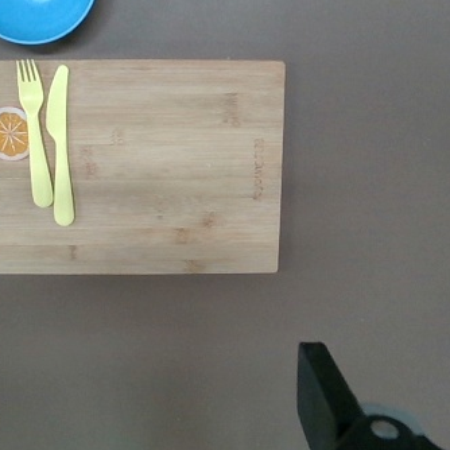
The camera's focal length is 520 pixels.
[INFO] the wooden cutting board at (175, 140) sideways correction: 7 millimeters to the right.
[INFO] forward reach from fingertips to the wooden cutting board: 403 millimeters.
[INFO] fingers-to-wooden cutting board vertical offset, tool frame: 44 millimeters up.
